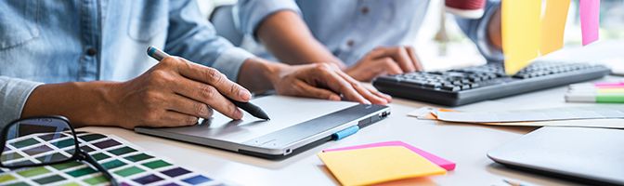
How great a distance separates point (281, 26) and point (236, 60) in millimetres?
226

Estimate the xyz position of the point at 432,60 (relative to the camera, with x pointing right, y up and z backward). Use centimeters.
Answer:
(52, 14, -247)

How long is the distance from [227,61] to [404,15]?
1.58 feet

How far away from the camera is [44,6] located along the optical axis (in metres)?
0.81

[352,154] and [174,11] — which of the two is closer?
[352,154]

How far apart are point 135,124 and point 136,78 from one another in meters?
0.05

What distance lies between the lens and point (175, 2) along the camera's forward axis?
42.5 inches

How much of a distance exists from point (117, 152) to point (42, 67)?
44 cm

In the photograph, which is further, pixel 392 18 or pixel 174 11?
pixel 392 18

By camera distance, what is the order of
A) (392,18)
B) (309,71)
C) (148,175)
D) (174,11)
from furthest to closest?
(392,18) → (174,11) → (309,71) → (148,175)

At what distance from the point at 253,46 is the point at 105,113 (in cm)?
86

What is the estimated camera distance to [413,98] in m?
0.80

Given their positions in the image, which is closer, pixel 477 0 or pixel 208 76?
pixel 208 76

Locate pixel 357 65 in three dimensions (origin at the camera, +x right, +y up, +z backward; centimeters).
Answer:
(8, 5, -102)

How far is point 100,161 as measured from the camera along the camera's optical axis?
18.0 inches

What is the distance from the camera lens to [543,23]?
1.90 feet

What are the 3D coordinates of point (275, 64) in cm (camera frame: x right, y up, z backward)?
(-6, 4, -91)

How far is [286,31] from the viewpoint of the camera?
1167mm

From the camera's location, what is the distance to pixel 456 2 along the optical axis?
885mm

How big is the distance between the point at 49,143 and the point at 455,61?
7.16 feet

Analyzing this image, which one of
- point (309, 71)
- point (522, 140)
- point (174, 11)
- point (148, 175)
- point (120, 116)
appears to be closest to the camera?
point (148, 175)

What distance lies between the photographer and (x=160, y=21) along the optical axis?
1.00m

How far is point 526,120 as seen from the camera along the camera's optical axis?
621 millimetres
